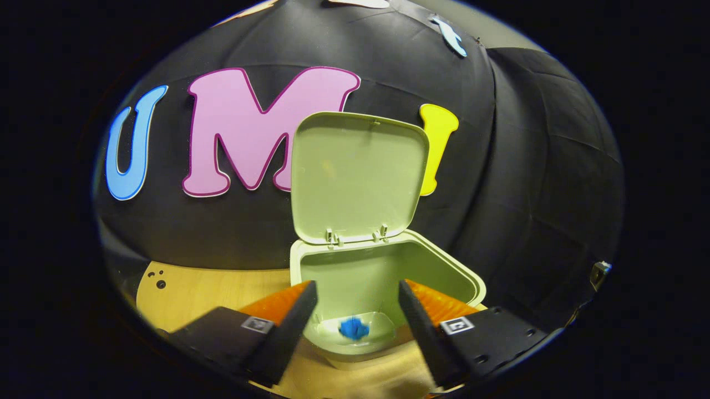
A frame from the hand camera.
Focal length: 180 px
* **camera-to-lid at x=358, y=177 distance (inches):** 8.6
* **camera-to-garbage bin at x=466, y=280 distance (inches):** 6.5
* **camera-to-point x=454, y=84 distance (inches):** 13.5
* **camera-to-point x=295, y=88 distance (inches):** 9.8
* **camera-to-point x=447, y=211 distance (inches):** 22.5
* **camera-to-point x=326, y=132 distance (inches):** 7.2
